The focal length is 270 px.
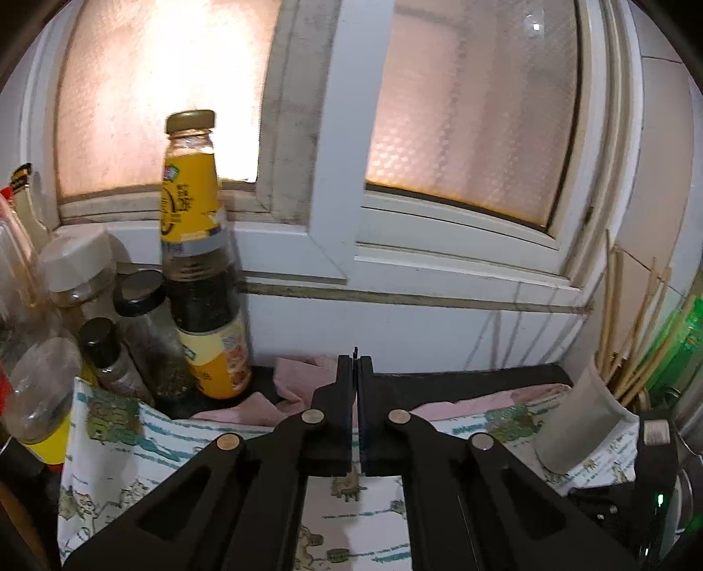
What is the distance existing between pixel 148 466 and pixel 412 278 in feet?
0.908

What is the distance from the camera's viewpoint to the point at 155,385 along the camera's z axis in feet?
0.621

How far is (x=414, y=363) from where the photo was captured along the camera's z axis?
27.4cm

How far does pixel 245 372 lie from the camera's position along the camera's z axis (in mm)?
205

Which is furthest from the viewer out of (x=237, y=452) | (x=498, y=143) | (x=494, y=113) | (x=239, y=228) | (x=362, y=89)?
(x=498, y=143)

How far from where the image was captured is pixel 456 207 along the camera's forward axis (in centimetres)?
27.5

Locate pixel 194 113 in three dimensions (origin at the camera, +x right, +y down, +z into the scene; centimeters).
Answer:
(-7.9, -9.2, 9.9)

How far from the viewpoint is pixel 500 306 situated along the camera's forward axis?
0.255 metres

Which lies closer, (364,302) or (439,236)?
(364,302)

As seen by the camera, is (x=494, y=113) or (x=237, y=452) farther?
(x=494, y=113)

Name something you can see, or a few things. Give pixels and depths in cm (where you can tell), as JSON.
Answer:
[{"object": "green bottle", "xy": [677, 343]}, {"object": "window", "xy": [462, 132]}, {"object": "white utensil cup", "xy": [580, 426]}, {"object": "cat-print cloth", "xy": [123, 444]}, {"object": "pink rag", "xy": [299, 382], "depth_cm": 22.1}, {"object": "fork", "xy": [355, 352]}]

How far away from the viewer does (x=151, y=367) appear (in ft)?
0.585

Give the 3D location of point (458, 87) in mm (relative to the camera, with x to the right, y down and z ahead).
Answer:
(116, -218, 207)

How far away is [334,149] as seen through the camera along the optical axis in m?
0.160

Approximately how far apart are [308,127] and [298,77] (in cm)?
4.0

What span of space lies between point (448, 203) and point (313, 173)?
17.3 cm

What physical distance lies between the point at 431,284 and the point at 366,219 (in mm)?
89

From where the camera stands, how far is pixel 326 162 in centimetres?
16.5
